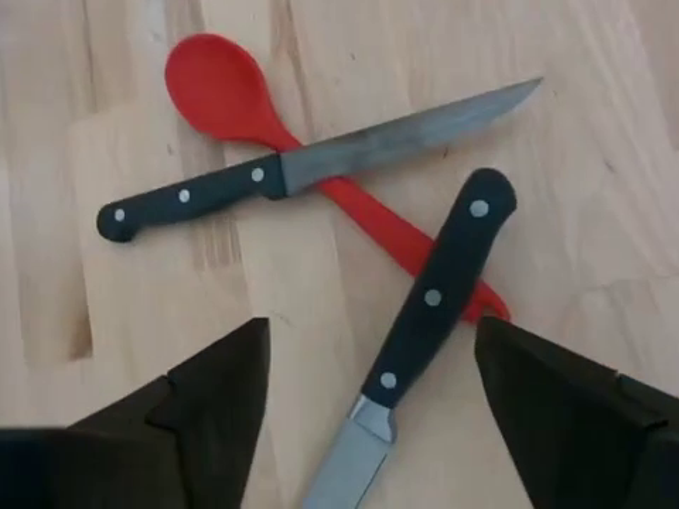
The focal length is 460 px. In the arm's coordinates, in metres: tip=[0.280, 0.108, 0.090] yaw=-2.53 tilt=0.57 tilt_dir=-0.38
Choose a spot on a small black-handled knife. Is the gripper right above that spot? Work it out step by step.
Small black-handled knife: at (437, 300)
Going straight down, the gripper lands at: (414, 323)
Gap right in the picture ≈ 0.009 m
Gap up in the picture ≈ 0.009 m
Picture right, in the arm's axes = (cos(yaw), sin(yaw)) = (cos(-2.53), sin(-2.53)) = (-0.819, -0.574)
Picture up, in the arm's axes = (-sin(yaw), cos(yaw)) = (0.574, -0.819)
Move = gap right × picture right + gap up × picture up = 0.009 × (-0.819, -0.574) + 0.009 × (0.574, -0.819) = (-0.002, -0.013) m
Target = tip + move = (0.280, 0.108) + (-0.002, -0.013) = (0.278, 0.095) m
Length of the move = √((-0.002)² + (-0.013)²) = 0.013 m
Lined up (within 0.02 m)? 0.013 < 0.02, so yes
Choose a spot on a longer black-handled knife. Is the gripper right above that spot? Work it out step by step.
Longer black-handled knife: at (299, 167)
Going straight down, the gripper lands at: (414, 323)
Gap right in the picture ≈ -0.051 m
Gap up in the picture ≈ 0.067 m
Picture right, in the arm's axes = (cos(yaw), sin(yaw)) = (cos(-2.53), sin(-2.53)) = (-0.819, -0.574)
Picture up, in the arm's axes = (-sin(yaw), cos(yaw)) = (0.574, -0.819)
Move = gap right × picture right + gap up × picture up = -0.051 × (-0.819, -0.574) + 0.067 × (0.574, -0.819) = (0.080, -0.026) m
Target = tip + move = (0.280, 0.108) + (0.080, -0.026) = (0.360, 0.082) m
Length of the move = √(0.080² + (-0.026)²) = 0.084 m
Lined up (within 0.02 m)? 0.084 ≥ 0.02, so no
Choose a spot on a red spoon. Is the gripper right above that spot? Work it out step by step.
Red spoon: at (219, 85)
Going straight down, the gripper lands at: (414, 323)
Gap right in the picture ≈ -0.094 m
Gap up in the picture ≈ 0.113 m
Picture right, in the arm's axes = (cos(yaw), sin(yaw)) = (cos(-2.53), sin(-2.53)) = (-0.819, -0.574)
Picture up, in the arm's axes = (-sin(yaw), cos(yaw)) = (0.574, -0.819)
Move = gap right × picture right + gap up × picture up = -0.094 × (-0.819, -0.574) + 0.113 × (0.574, -0.819) = (0.142, -0.039) m
Target = tip + move = (0.280, 0.108) + (0.142, -0.039) = (0.422, 0.069) m
Length of the move = √(0.142² + (-0.039)²) = 0.147 m
Lined up (within 0.02 m)? 0.147 ≥ 0.02, so no
